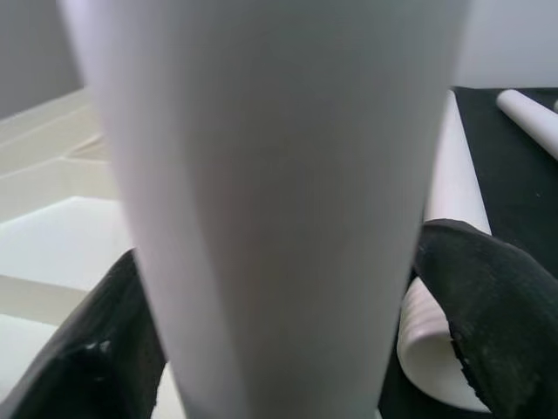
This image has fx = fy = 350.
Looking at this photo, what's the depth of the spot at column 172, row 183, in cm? Depth: 5.4 cm.
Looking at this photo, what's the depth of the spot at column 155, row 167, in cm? Depth: 5.6 cm.
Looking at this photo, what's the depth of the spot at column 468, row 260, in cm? Depth: 7.1 cm.
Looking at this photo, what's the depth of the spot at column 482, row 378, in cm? Depth: 6.6 cm.
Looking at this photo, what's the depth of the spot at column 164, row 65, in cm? Depth: 4.7 cm.
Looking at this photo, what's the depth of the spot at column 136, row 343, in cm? Depth: 6.3 cm.
